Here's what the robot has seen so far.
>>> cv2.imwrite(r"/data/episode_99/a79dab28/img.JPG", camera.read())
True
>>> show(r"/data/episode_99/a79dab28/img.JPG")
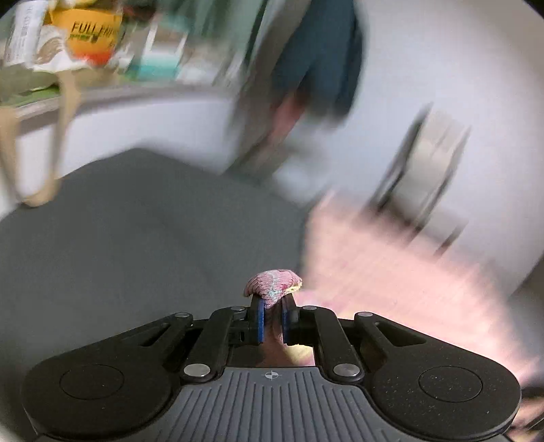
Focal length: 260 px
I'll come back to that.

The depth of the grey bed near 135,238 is 12.5 inches.
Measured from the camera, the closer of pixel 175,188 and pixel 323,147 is pixel 175,188.
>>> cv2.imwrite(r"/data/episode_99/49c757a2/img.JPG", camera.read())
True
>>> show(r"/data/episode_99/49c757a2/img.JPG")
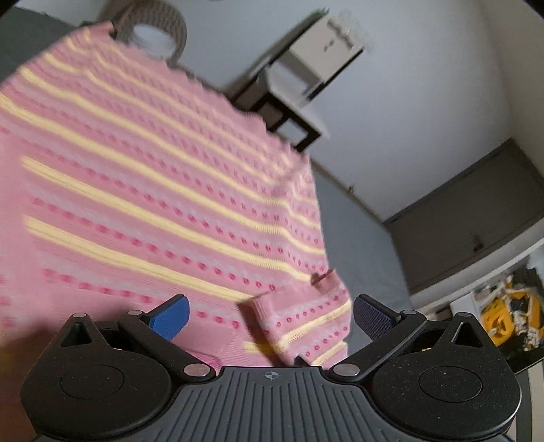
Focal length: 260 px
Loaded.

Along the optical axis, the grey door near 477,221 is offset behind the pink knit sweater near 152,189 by 67.0 inches.
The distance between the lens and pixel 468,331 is 2.8 inches.
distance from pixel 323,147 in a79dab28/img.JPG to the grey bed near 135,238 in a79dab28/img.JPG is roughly 57.2 inches
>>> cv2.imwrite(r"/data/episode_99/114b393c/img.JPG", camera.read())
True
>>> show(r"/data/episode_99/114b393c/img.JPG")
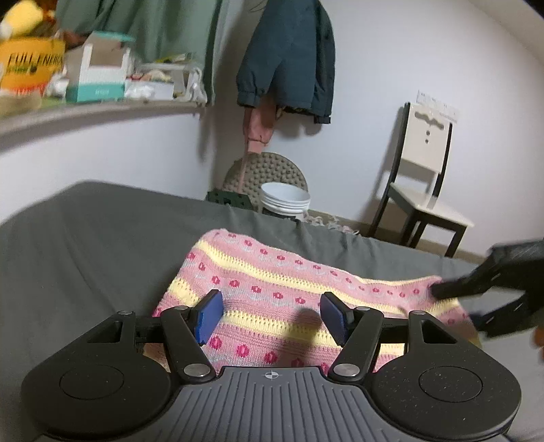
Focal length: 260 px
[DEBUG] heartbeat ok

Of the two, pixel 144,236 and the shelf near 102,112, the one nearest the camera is pixel 144,236.
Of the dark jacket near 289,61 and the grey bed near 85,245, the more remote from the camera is the dark jacket.
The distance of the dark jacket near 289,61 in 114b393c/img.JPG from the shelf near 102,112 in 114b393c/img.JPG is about 28.4 inches.
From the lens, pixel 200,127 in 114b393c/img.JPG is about 43.5 inches away.
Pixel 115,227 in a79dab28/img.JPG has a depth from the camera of 12.6 inches.
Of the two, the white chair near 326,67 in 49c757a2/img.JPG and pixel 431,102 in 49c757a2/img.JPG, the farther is pixel 431,102 in 49c757a2/img.JPG.
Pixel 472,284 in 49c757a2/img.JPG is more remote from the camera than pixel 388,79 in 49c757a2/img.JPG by 14.1 inches.
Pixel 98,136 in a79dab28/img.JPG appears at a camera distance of 16.9 inches.
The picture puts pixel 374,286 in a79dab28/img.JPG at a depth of 15.6 inches.
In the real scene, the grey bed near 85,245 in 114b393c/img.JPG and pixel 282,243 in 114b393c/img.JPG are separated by 10.3 inches, point to point.
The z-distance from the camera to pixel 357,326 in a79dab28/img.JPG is 3.5 inches.
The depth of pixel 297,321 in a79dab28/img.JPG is 4.1 inches.
